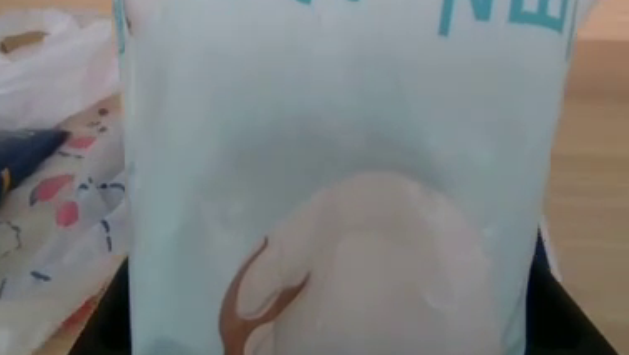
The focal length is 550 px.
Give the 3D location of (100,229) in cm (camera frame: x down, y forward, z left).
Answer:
(2.5, 25.2, 10.3)

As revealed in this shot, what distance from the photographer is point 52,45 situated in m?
0.374

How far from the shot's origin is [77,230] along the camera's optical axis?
0.255m

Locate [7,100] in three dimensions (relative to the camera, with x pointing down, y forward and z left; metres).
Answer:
(-0.053, 0.362, 0.213)

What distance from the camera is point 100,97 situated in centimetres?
37.6

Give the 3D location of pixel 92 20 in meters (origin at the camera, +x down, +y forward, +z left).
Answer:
(-0.111, 0.379, 0.158)

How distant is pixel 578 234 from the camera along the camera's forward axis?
33.8 cm

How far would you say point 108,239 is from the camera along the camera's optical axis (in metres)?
0.252

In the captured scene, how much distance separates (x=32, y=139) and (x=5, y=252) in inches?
4.22

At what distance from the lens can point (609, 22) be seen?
46.3cm

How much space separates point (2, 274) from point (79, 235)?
0.124ft

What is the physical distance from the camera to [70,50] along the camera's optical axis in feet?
1.218

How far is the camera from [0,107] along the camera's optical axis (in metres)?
0.360

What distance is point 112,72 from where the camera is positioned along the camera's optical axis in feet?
1.221
